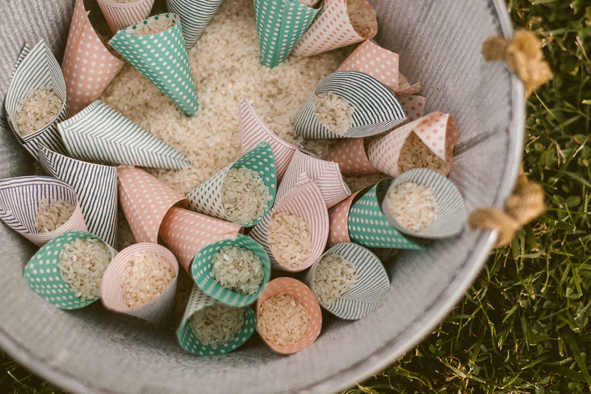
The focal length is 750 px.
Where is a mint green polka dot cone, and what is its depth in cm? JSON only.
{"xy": [161, 60], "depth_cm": 57.0}
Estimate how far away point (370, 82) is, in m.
0.560
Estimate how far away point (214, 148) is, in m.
0.617
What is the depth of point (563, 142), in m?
0.709
